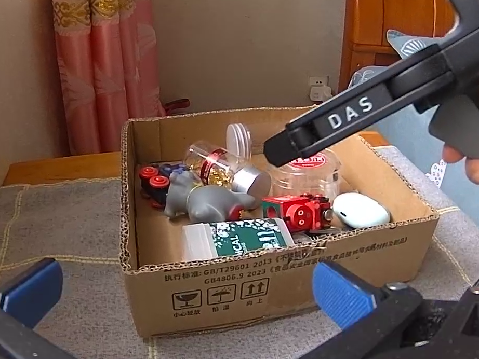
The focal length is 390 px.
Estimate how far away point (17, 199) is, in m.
0.43
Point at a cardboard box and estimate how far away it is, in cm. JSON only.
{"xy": [170, 293], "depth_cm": 24.9}
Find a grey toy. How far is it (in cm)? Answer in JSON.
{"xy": [202, 202], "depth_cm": 32.6}
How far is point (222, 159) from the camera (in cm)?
39.2
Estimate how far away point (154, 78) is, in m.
1.13
